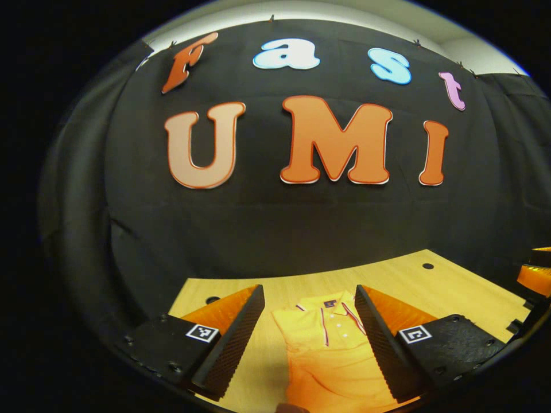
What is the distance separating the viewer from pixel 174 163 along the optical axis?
0.562m

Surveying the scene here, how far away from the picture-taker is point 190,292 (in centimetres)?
57.5

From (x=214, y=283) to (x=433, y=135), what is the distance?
1132mm

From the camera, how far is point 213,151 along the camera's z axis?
0.555 metres

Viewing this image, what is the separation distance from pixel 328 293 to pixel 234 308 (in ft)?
1.766

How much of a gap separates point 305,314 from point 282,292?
145 millimetres

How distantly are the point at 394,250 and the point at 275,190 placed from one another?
23.19 inches

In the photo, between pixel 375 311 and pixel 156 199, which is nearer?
pixel 375 311

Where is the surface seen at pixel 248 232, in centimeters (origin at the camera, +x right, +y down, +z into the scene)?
(-9.2, 9.7, 61.3)

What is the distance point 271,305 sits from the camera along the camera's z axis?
511 mm

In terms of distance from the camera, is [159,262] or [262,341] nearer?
[262,341]

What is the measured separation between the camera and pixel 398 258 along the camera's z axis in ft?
2.226

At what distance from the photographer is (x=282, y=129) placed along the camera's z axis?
20.86 inches

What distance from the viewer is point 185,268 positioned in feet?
2.101

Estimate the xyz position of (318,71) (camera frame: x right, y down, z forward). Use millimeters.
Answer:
(118, -552, 472)

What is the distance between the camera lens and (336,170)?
0.549 meters
